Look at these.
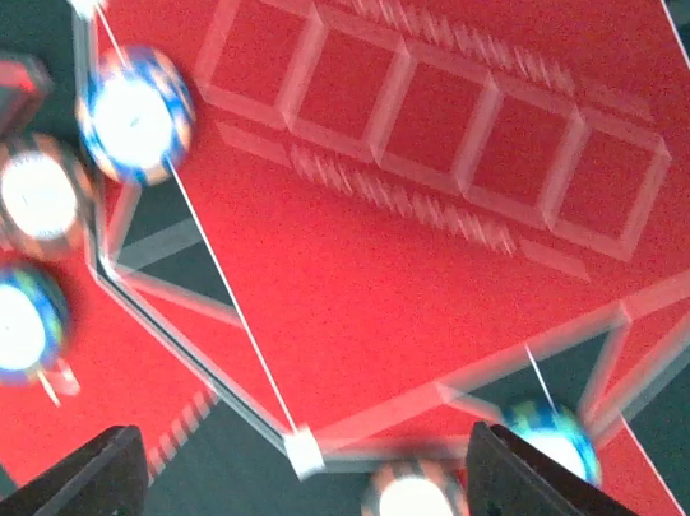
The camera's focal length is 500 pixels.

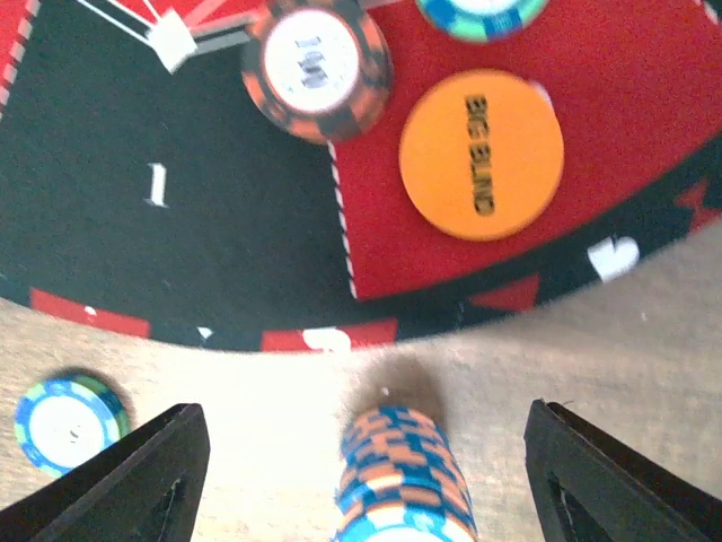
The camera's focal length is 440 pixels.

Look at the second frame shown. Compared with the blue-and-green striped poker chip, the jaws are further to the left in the image.
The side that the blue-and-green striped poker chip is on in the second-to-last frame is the left.
